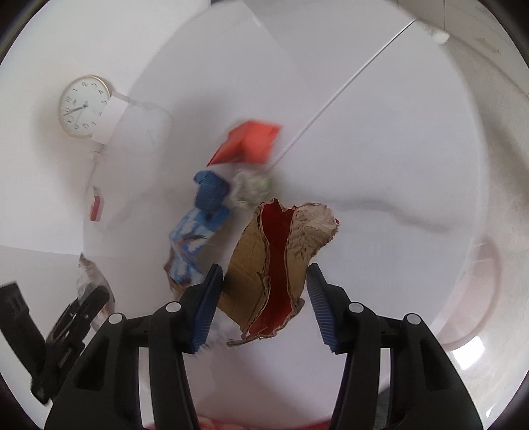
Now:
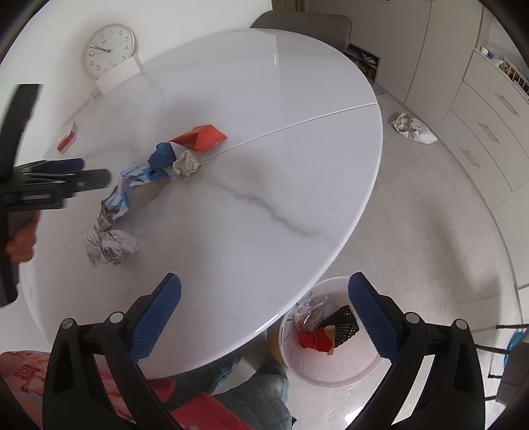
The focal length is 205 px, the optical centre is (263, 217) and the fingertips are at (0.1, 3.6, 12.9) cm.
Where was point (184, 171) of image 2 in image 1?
[252, 198]
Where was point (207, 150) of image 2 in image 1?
[266, 156]
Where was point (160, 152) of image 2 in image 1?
[205, 189]
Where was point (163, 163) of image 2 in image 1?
[217, 200]
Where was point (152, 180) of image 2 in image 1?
[215, 228]
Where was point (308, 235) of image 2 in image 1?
[444, 228]
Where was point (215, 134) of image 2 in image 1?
[264, 130]
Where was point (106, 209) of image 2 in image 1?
[175, 282]
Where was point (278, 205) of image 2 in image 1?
[400, 201]
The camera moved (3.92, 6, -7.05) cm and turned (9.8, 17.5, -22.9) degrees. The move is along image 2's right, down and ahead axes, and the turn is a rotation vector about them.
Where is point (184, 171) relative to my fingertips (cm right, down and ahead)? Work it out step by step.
Same point in image 1: (252, 198)
Lens distortion: too large to triangulate
Estimated depth ≈ 25.2 cm
Right of the camera ≈ -10.5 cm
Down from the camera ≈ -6.2 cm
Offset = (right, down, depth) - fingertips = (-10.5, -6.2, 25.2) - (0.1, 3.6, 12.9) = (-10.6, -9.8, 12.3) cm
Between the fingers? no
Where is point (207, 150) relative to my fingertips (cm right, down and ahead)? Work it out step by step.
Same point in image 1: (266, 156)
Lens distortion: too large to triangulate
Estimated depth ≈ 26.4 cm
Right of the camera ≈ -7.8 cm
Down from the camera ≈ -9.4 cm
Offset = (right, down, depth) - fingertips = (-7.8, -9.4, 26.4) - (0.1, 3.6, 12.9) = (-7.9, -13.0, 13.5) cm
Between the fingers? no
